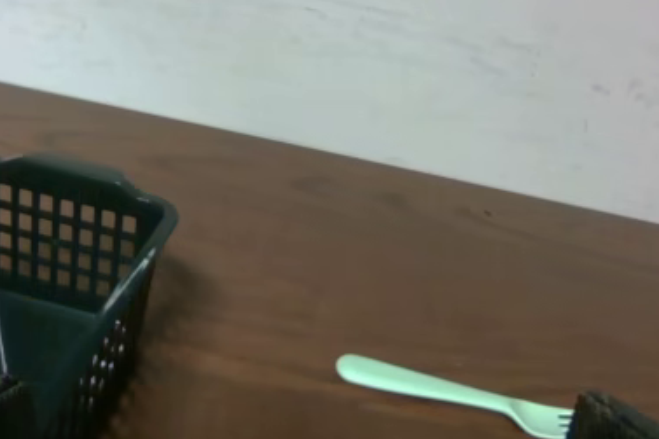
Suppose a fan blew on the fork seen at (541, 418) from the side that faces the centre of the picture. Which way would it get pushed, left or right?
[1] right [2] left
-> 1
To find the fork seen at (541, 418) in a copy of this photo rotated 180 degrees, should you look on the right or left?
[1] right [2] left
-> 2
